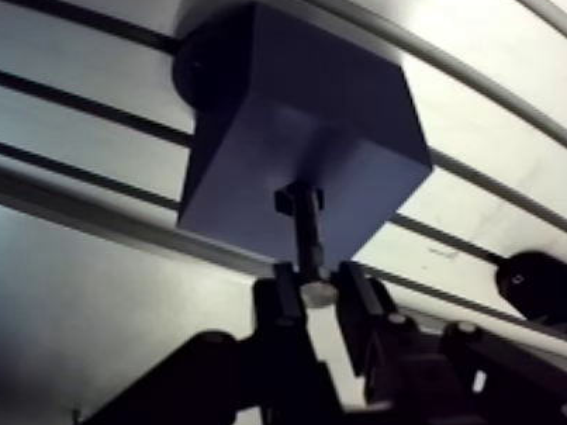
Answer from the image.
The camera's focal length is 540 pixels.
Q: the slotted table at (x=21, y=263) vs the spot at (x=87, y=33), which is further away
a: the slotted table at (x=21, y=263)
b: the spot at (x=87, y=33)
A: a
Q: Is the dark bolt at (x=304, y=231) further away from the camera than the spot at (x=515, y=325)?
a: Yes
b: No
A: b
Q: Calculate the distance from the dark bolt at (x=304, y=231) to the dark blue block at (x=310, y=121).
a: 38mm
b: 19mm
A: a
